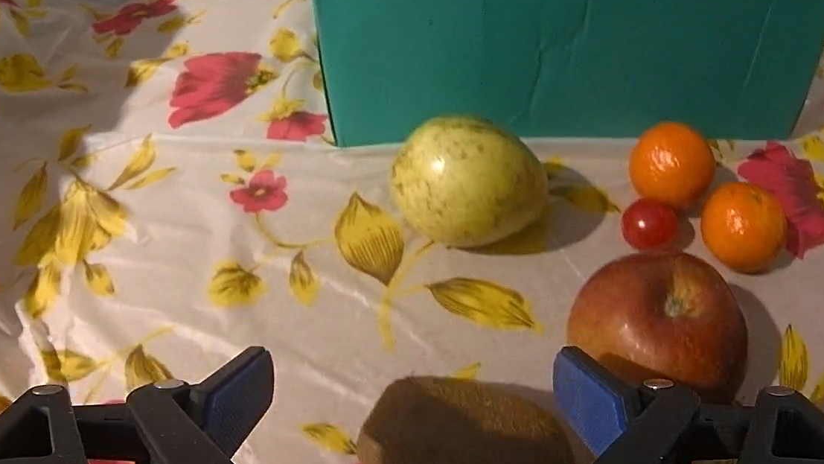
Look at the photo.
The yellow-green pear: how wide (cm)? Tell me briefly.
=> Close to 6.5 cm.
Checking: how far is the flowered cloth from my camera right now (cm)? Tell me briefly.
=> Somewhere near 31.9 cm.
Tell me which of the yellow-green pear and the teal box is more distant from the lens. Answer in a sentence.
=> The teal box, it's more distant.
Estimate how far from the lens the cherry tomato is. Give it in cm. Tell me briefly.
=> Somewhere near 23.8 cm.
